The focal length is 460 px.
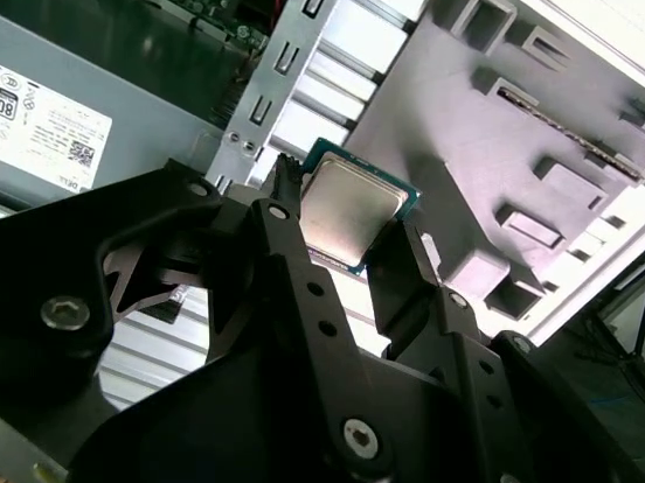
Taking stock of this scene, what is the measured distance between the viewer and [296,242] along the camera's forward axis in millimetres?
106

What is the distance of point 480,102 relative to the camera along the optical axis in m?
0.343

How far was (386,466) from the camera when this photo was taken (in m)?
0.064

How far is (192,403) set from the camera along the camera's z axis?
0.217 ft

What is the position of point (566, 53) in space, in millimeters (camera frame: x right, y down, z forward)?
(160, -124, 306)

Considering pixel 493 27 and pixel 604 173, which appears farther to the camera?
pixel 604 173

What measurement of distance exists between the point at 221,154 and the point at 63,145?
0.240 feet

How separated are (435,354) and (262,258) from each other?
0.148ft

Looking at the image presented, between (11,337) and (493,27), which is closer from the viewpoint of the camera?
(11,337)

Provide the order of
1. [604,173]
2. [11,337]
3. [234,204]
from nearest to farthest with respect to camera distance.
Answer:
[11,337]
[234,204]
[604,173]

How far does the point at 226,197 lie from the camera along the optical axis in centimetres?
12.1

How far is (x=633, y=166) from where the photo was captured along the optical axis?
0.344 m

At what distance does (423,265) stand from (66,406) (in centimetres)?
9.5

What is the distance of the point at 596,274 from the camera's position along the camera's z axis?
437 mm

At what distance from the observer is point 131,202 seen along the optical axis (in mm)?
96

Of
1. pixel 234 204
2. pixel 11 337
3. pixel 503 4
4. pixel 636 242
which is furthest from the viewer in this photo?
pixel 636 242

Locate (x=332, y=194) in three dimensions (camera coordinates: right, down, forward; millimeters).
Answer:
(3, -15, 146)

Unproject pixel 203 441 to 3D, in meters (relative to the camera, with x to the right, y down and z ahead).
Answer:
(-0.016, 0.027, 0.062)

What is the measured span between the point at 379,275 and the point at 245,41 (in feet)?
0.739

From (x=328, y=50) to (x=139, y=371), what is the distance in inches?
14.96

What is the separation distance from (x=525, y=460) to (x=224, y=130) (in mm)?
165

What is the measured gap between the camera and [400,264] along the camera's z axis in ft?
0.457

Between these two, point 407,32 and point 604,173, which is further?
point 604,173
